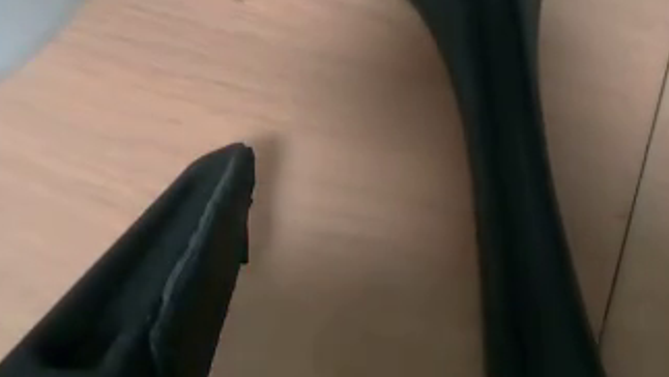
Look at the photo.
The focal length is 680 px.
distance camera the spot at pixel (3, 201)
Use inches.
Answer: 7.1 in
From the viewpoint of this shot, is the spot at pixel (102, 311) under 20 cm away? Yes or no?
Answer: yes
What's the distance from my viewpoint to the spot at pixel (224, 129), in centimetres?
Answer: 17.3 cm
